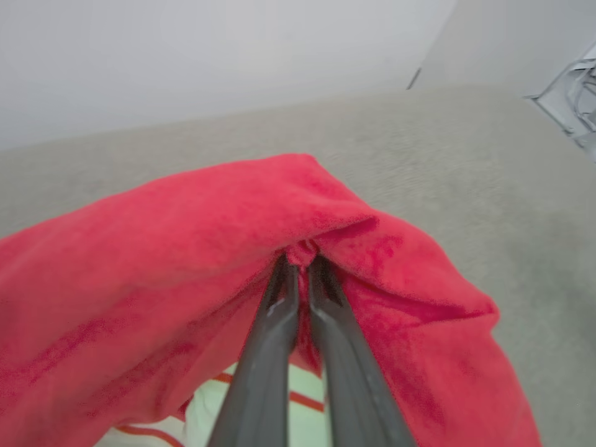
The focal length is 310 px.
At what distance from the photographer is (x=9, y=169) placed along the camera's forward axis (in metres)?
0.242

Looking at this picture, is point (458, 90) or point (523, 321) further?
point (458, 90)

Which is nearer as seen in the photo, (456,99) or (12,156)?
(12,156)

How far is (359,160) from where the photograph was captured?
0.319 m

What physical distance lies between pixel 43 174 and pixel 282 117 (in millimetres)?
223

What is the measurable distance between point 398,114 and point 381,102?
1.09 inches

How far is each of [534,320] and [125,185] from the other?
0.365 metres

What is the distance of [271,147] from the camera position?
30.7 cm

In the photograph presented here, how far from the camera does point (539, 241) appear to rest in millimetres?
306

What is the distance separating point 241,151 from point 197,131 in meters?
0.049

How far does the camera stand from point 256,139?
1.015 ft

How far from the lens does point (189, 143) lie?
290 millimetres

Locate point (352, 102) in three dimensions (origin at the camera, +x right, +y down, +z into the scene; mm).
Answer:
(68, -151, 378)

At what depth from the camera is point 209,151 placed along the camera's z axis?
0.288 metres

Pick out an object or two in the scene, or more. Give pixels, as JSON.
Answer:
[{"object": "garment", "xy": [169, 249]}]

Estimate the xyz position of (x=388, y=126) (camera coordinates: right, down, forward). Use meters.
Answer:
(0.108, -0.115, 0.361)

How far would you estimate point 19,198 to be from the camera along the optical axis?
0.230 metres

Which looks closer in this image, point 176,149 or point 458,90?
point 176,149
